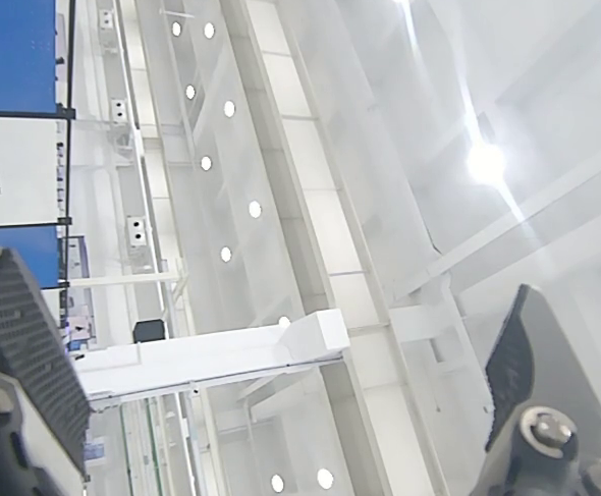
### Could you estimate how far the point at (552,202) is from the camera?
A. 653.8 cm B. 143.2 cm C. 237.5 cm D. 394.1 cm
D

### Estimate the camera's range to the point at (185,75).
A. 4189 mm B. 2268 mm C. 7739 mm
C

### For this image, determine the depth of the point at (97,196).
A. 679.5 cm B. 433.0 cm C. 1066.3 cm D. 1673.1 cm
A

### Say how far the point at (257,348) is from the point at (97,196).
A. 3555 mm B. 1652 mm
A

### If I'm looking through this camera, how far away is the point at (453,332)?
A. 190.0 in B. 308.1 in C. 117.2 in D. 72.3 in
A

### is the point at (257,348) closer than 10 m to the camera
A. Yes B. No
A

